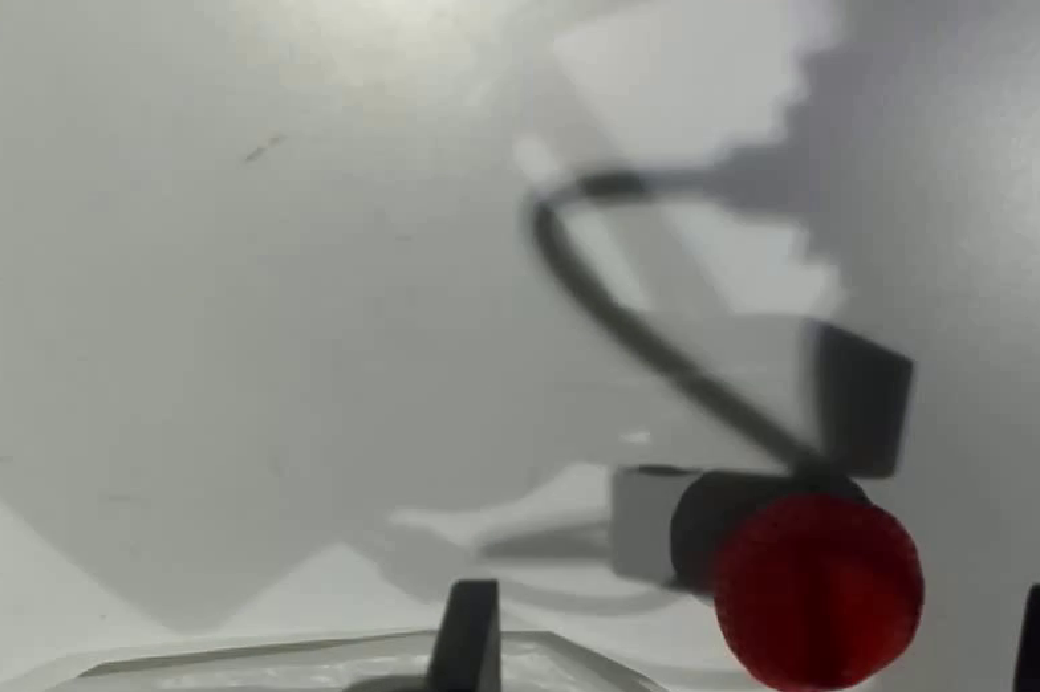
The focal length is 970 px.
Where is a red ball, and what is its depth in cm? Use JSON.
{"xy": [815, 574], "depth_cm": 20.2}
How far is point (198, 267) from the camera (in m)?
0.225
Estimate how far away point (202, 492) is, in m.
0.250
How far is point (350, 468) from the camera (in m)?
0.242
